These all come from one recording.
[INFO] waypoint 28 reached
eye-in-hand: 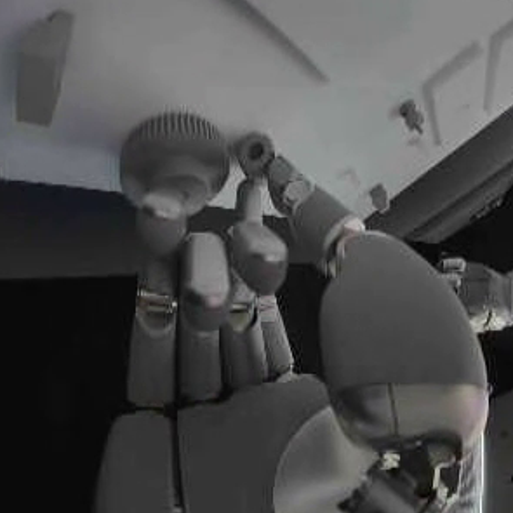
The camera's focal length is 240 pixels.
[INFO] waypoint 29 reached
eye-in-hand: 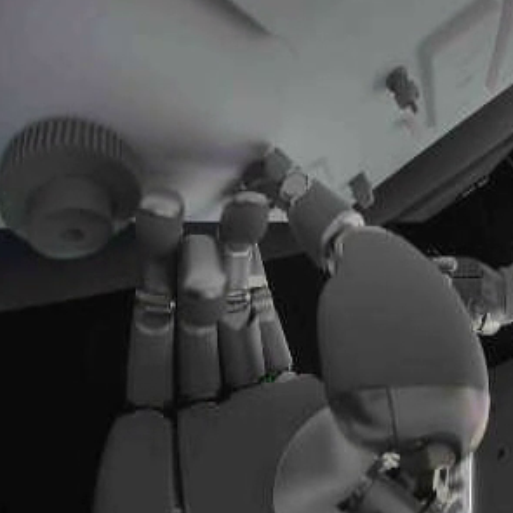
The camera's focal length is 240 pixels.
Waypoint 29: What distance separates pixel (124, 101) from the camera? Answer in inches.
3
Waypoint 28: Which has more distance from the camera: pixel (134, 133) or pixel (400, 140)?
pixel (400, 140)
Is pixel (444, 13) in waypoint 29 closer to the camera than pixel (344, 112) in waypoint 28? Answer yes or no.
yes
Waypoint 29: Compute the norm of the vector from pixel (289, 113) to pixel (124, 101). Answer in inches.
3
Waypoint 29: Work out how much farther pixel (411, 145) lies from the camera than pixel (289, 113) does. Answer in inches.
3
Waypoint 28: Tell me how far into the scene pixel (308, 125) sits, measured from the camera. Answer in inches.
5
